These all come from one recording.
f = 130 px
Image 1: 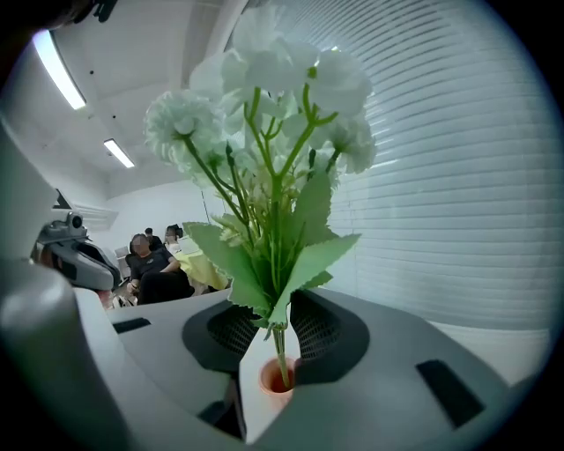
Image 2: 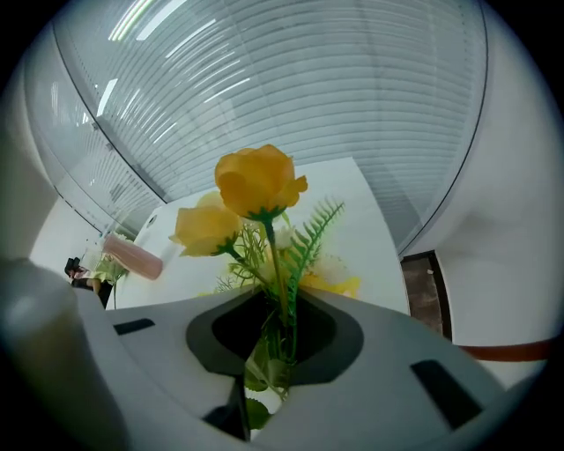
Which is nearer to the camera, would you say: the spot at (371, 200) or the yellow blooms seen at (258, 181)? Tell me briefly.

Closer: the yellow blooms seen at (258, 181)

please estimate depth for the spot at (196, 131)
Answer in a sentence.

It's roughly 9.9 inches from the lens.

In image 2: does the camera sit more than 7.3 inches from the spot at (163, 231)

yes

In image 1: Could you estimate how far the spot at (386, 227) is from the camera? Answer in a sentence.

It's roughly 9.3 inches from the lens.

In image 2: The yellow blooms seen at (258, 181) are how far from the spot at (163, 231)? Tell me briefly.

About 17.6 inches.

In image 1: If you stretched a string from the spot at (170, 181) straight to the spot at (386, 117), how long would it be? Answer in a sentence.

The distance is about 176.3 inches.

